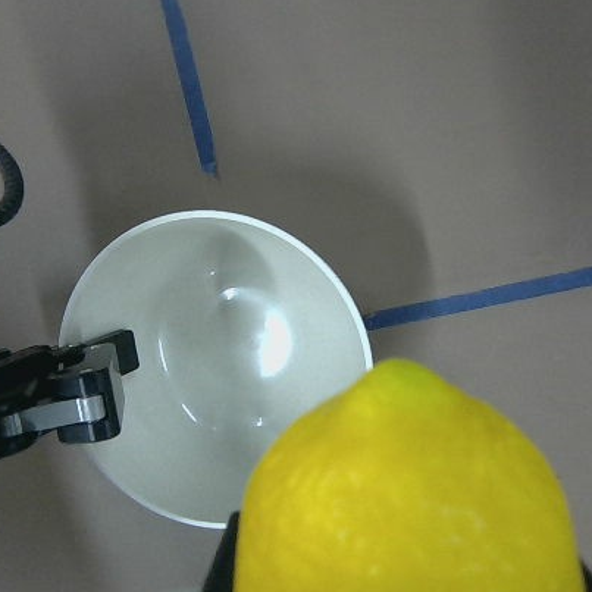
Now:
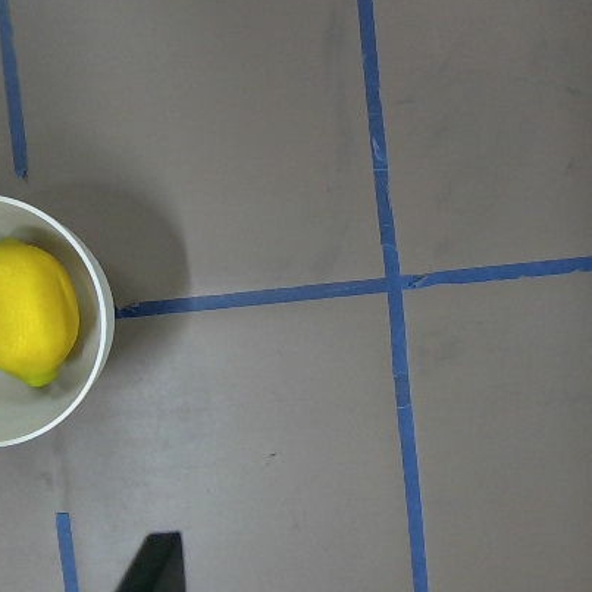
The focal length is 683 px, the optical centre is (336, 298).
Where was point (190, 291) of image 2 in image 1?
[437, 291]
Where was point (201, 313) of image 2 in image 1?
[454, 316]
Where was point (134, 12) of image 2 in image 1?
out of view
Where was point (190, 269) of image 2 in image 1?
[434, 266]
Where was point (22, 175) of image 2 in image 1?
[211, 168]
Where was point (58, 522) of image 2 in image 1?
hidden
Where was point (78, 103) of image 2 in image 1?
[272, 69]
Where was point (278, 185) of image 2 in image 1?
[541, 144]
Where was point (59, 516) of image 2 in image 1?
hidden
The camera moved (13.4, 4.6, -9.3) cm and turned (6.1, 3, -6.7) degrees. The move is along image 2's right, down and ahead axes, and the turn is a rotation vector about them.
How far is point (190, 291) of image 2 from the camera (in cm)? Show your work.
In image 1: (437, 291)
Lens distortion: small
Corrected for the turn = (437, 291) rotated by (-6.1, -3, 6.7) degrees = (397, 373)
Shift in x = 397 − 190 = 207 px
Pixels from centre = 397 − 336 = 61 px
Depth = (focal length × move right − pixels from centre × move ahead) / shift = (683 × 13.4 − 61 × (-9.3)) / 207 = (9152.2 − (-567.3)) / 207 = 9719.5 / 207 = 47.0 cm
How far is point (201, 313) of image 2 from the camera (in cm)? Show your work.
In image 1: (454, 316)
Lens distortion: small
Corrected for the turn = (454, 316) rotated by (-6.1, -3, 6.7) degrees = (411, 400)
Shift in x = 411 − 201 = 210 px
Pixels from centre = 411 − 336 = 75 px
Depth = (focal length × move right − pixels from centre × move ahead) / shift = (683 × 13.4 − 75 × (-9.3)) / 210 = (9152.2 − (-697.5)) / 210 = 9849.7 / 210 = 46.9 cm
